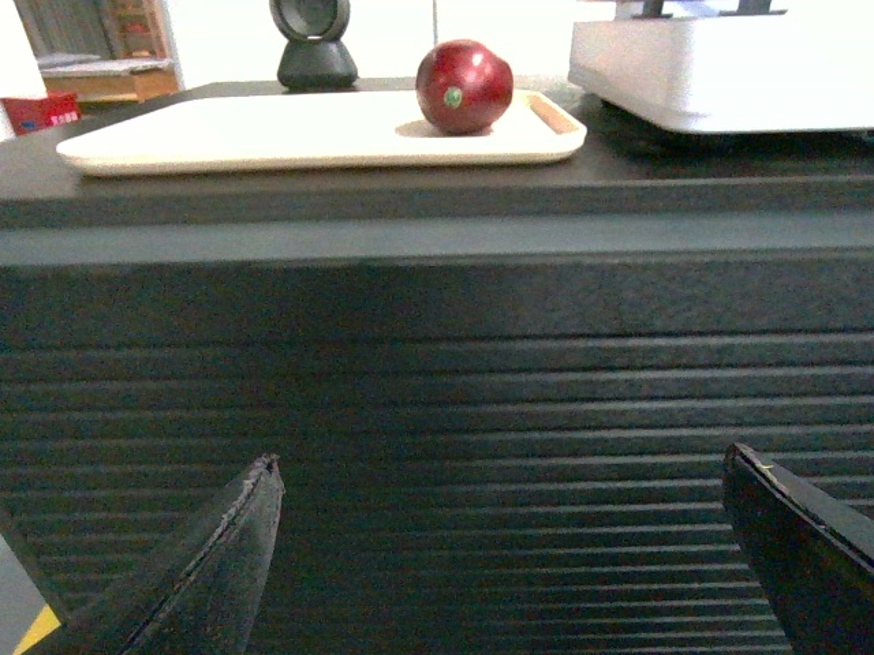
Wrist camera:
<question>Using top-left origin pixel coordinates, which of the dark red mango or the black checkout has the maximum vertical coordinate?</question>
<answer>the black checkout</answer>
<question>If this photo were flipped upside down, would the black checkout appear above the dark red mango?</question>
<answer>yes</answer>
